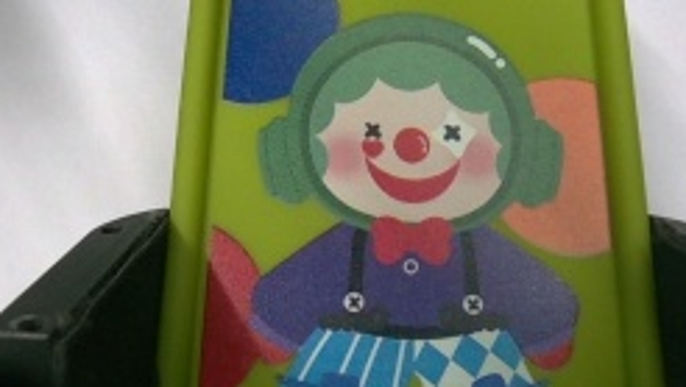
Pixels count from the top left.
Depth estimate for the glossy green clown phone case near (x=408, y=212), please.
0.084 metres.
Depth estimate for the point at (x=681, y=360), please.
0.077 metres.
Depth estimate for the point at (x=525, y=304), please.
0.080 metres.
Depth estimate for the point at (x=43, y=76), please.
0.172 metres.
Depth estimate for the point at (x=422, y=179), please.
0.086 metres.
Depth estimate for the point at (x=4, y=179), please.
0.162 metres.
